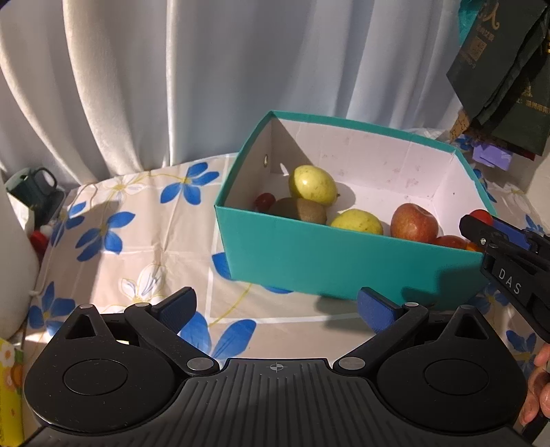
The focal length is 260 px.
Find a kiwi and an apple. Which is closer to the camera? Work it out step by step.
Kiwi: pixel (295, 208), depth ≈ 30.1 cm
Apple: pixel (413, 222), depth ≈ 26.9 cm
Compare the depths: 26.9 < 30.1
Closer: apple
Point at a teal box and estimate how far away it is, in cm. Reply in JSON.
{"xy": [381, 168], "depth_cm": 36.3}
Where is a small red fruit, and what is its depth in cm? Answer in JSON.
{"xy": [264, 200], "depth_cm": 33.5}
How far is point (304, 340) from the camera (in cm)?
23.4
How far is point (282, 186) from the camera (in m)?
0.387
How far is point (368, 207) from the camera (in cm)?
36.0
